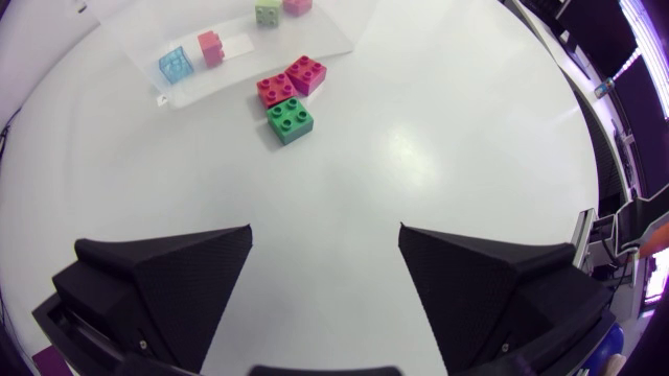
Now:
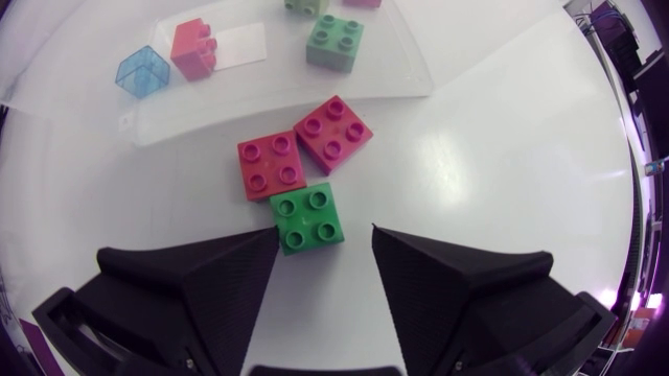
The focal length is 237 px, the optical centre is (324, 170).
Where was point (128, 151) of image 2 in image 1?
[167, 115]
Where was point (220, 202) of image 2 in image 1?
[245, 120]
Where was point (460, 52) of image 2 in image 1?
[368, 26]
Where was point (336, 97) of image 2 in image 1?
[303, 55]
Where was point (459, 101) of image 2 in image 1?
[372, 50]
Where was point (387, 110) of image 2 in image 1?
[330, 61]
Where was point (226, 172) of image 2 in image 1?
[246, 105]
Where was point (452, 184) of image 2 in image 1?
[379, 88]
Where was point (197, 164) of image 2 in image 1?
[225, 106]
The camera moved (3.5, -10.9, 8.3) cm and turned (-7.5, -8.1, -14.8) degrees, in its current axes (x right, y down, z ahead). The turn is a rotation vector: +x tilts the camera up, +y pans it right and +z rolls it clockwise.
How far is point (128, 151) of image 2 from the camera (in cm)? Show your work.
Match in image 1: (167, 115)
Lens distortion: too large to triangulate
Depth by eye ≈ 13.4 cm
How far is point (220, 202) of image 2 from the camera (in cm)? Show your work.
Match in image 1: (245, 120)
Lens distortion: too large to triangulate
Depth by eye ≈ 13.3 cm
